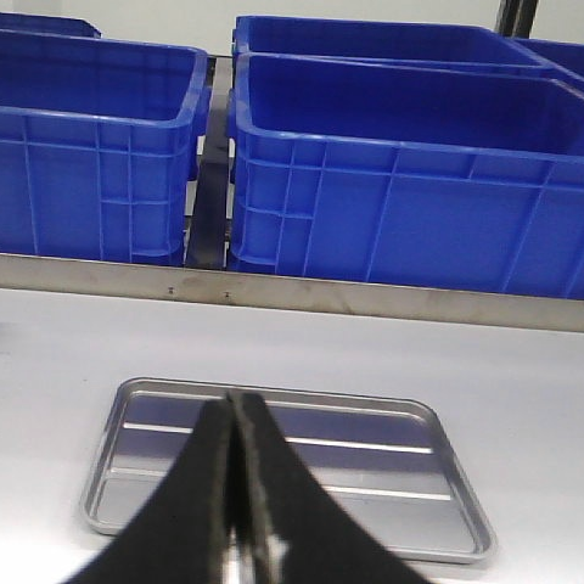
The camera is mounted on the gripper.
lens-to-metal tray at [381, 455] distance - 0.411 m
the metal tray at [381, 455] lateral side vs the fingertips - Right
